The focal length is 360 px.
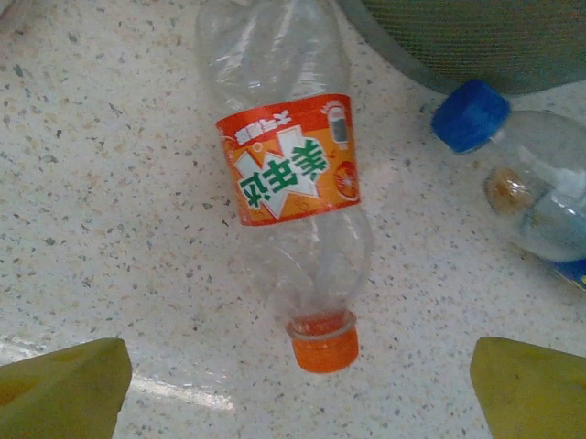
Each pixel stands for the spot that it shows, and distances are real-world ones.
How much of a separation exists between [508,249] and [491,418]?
16.0 cm

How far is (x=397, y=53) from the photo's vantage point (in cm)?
18.0

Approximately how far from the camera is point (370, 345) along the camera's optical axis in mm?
200

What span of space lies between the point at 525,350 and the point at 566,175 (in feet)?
0.413

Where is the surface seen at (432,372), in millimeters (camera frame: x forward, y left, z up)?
(211, -82, -89)

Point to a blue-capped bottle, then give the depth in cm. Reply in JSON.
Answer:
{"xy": [522, 175], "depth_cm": 17.5}

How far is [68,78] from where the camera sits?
156 millimetres

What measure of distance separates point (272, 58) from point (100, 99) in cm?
8.7

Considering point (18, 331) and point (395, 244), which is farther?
point (395, 244)

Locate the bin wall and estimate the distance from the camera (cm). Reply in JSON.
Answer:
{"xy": [458, 37], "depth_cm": 14.8}

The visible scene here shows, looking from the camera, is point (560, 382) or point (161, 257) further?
point (161, 257)

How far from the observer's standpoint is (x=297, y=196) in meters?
0.125

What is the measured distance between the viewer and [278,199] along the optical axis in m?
0.126

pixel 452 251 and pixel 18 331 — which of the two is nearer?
pixel 18 331

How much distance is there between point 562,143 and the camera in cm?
16.5

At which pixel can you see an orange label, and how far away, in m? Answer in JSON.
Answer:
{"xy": [293, 175], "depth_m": 0.124}

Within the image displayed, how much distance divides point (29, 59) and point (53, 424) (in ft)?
0.506

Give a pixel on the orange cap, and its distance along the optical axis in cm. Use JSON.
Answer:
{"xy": [322, 347], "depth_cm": 15.1}

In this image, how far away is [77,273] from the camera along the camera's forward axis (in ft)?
0.533

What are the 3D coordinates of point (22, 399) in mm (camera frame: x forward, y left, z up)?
(62, 47, -31)

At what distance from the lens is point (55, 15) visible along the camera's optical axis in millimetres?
153
